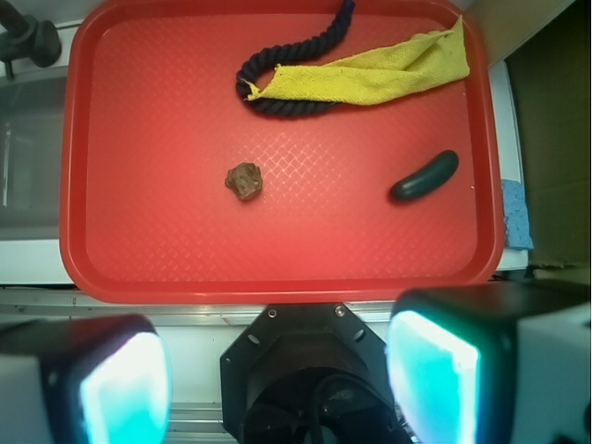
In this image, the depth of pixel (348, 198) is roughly 29 centimetres.
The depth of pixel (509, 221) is 28 centimetres.
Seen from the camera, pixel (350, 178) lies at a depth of 29 centimetres.
